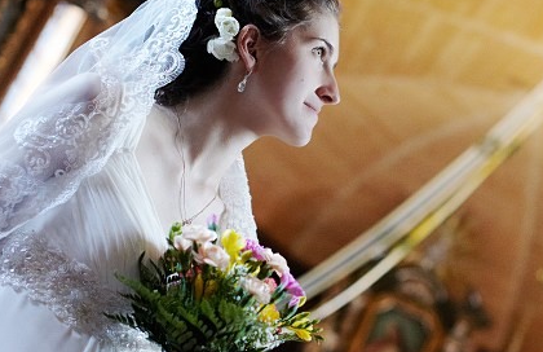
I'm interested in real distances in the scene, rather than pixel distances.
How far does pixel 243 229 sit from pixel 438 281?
1130 cm

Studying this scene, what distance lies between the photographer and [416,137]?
12.4 meters

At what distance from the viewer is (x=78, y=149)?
1.86m

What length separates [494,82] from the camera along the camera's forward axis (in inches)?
423

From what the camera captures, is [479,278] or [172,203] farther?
[479,278]

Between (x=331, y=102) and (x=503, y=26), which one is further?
(x=503, y=26)

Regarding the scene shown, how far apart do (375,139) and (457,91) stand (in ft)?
4.87

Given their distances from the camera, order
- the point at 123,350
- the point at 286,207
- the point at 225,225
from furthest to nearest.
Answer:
1. the point at 286,207
2. the point at 225,225
3. the point at 123,350

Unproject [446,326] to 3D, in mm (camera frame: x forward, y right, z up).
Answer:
(13244, 2199, -1896)

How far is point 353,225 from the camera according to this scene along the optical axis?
13.4 metres

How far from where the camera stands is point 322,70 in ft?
6.85

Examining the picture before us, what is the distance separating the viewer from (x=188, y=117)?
213cm

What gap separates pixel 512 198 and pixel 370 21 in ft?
13.0

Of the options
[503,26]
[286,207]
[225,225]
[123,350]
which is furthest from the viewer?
[286,207]

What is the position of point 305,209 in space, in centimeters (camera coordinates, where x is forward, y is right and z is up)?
(1320, 42, -41)

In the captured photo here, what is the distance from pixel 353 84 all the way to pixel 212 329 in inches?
383

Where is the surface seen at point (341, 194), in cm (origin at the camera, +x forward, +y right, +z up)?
(1312, 87, -23)

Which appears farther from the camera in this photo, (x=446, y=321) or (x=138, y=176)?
(x=446, y=321)

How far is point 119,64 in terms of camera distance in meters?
2.00

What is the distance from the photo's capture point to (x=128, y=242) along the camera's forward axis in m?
1.90

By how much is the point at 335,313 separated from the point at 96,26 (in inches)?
276

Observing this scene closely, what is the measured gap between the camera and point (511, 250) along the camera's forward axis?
13.4m

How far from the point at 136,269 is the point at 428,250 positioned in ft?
38.6
